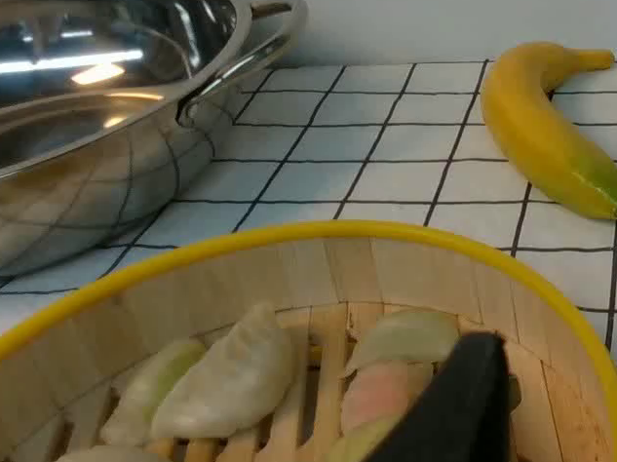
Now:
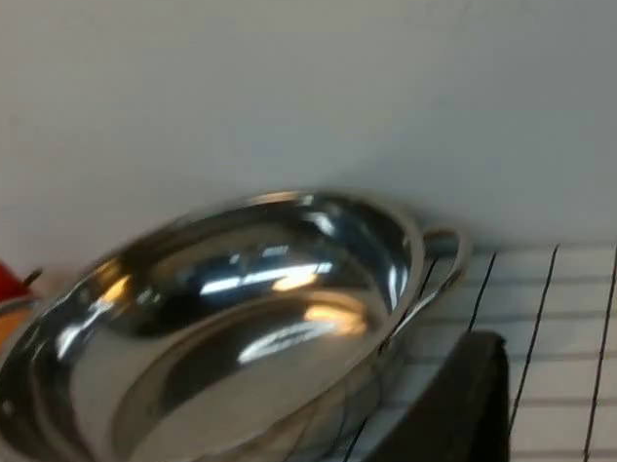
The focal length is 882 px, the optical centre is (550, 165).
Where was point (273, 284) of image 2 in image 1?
[72, 74]
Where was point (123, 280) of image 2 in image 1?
out of view
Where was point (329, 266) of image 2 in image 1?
[141, 54]
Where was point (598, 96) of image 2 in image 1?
out of view
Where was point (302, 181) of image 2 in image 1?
out of view
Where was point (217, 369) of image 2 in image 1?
out of view
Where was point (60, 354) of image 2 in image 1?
out of view
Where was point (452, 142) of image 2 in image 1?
out of view
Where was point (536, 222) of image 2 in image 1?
[393, 31]
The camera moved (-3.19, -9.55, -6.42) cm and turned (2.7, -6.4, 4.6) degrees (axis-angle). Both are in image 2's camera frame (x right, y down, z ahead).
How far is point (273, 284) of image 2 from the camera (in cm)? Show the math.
In image 1: (72, 74)
Lens distortion: small
Corrected for the turn = (72, 74) rotated by (-2.7, 6.4, -4.6) degrees = (190, 152)
Shift in y = 152 - 284 = -132 px
Pixels from centre = 152 - 165 = -13 px
Depth = (focal length * move down - pixels from centre * move ahead) / shift = (882 * (-9.55) - (-13) * (-6.42)) / (-132) = (-8423.1 - 83.46) / (-132) = -8506.56 / (-132) = 64.4 cm
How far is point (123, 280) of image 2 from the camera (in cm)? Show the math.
In image 1: out of view, so can't triangulate
Depth ~ 61.8 cm
